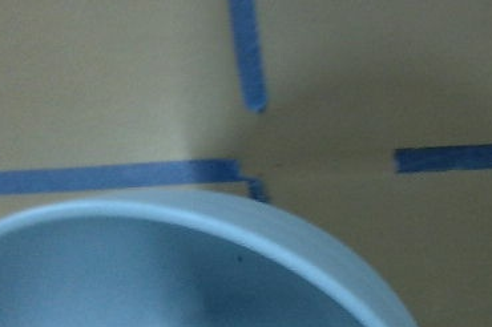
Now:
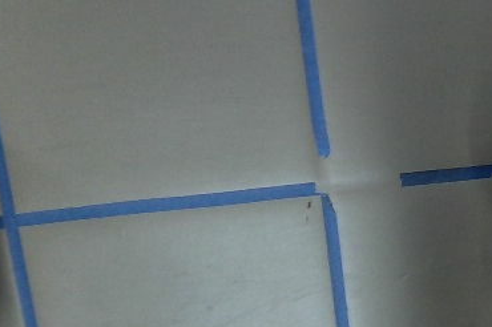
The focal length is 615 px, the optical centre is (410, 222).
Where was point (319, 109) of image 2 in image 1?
[247, 18]
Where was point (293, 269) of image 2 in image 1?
hidden
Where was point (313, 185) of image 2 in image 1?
[231, 163]
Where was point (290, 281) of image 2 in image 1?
hidden
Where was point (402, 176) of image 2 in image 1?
[399, 154]
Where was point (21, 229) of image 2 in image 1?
out of view
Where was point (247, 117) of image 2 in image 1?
[109, 26]
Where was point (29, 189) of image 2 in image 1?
out of view
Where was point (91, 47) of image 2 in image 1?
out of view
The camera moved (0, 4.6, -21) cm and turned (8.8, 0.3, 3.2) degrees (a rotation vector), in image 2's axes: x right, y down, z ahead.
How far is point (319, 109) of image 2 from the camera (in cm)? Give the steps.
Match in image 1: (247, 18)
Lens distortion: small
Without the rotation = (247, 18) rotated by (-8.8, -0.3, -3.2) degrees = (241, 127)
Shift in x = 241 − 319 = -78 px
Pixels from centre = 241 − 410 = -169 px
Depth = (focal length × move right − pixels from centre × move ahead) / shift = (615 × 0 − (-169) × (-21)) / (-78) = (0 − 3549) / (-78) = -3549 / (-78) = 45.5 cm
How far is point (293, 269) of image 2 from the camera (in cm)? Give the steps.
Match in image 1: hidden, so can't triangulate
Estimated depth ≈ 46.9 cm
